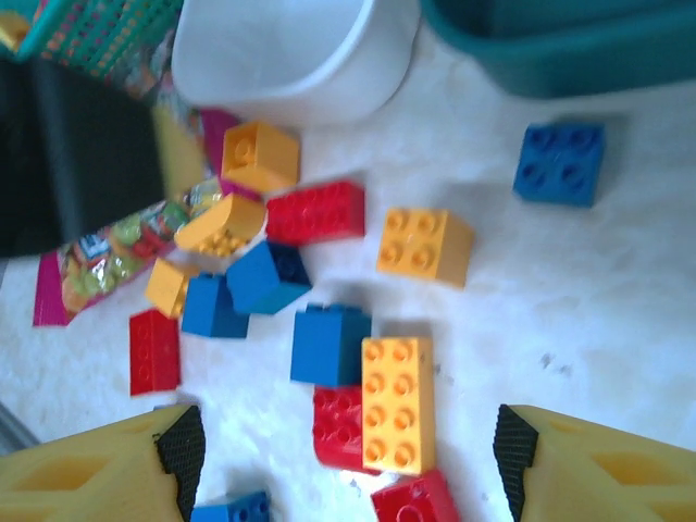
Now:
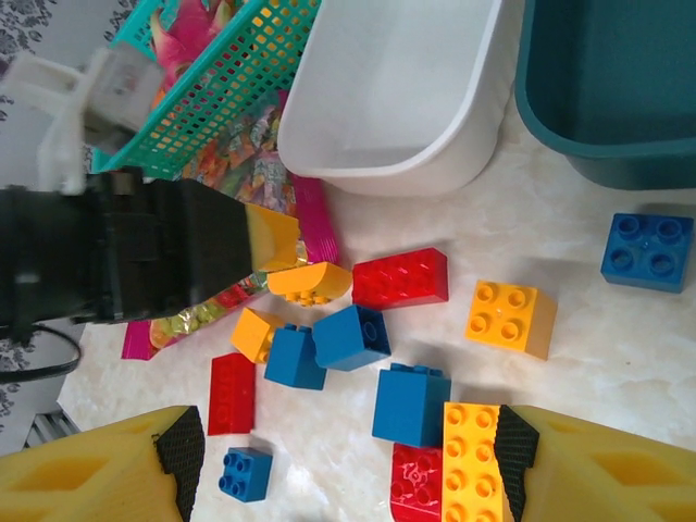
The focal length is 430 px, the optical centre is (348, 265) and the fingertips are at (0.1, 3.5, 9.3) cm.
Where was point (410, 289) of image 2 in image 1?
[325, 224]
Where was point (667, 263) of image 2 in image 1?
[578, 176]
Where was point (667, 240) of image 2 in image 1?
[578, 150]
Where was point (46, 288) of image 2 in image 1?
out of view
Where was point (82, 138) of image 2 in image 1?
out of view
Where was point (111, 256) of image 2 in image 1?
out of view
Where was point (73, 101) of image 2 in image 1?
out of view
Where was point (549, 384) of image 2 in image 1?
[467, 312]
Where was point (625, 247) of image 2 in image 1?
[537, 161]
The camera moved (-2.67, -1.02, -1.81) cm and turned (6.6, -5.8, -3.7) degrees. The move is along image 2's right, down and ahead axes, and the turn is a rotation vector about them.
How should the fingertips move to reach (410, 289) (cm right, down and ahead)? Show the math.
Match in image 1: (325, 224)
Lens distortion: small
Corrected for the turn = (325, 224) rotated by (-6.6, 5.8, 3.7) degrees = (370, 274)
Parallax in x = 370 - 410 = -40 px
Pixels from centre = 370 - 348 = 22 px
Depth = (focal length * move right - pixels from centre * move ahead) / parallax = (430 * (-2.67) - 22 * (-1.81)) / (-40) = (-1148.1 - (-39.82)) / (-40) = -1108.28 / (-40) = 27.7 cm
Right of the camera = (x - centre x) * depth / focal length = (410 - 348) * 27.7 / 430 = 4.0 cm
Down from the camera = (y - centre y) * depth / focal length = (289 - 265) * 27.7 / 430 = 1.5 cm
From the fingertips = (right, down, depth) - fingertips = (4.0, 1.5, 27.7) - (0.1, 3.5, 9.3) = (3.9, -2.0, 18.4) cm
Between the fingers? no
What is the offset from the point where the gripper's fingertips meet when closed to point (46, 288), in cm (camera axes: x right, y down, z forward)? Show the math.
Match in image 1: out of view, so can't triangulate
Depth: about 16.6 cm
Right of the camera = (x - centre x) * depth / focal length = (46 - 348) * 16.6 / 430 = -11.7 cm
Down from the camera = (y - centre y) * depth / focal length = (288 - 265) * 16.6 / 430 = 0.9 cm
From the fingertips = (right, down, depth) - fingertips = (-11.7, 0.9, 16.6) - (0.1, 3.5, 9.3) = (-11.8, -2.6, 7.3) cm
Between the fingers? no
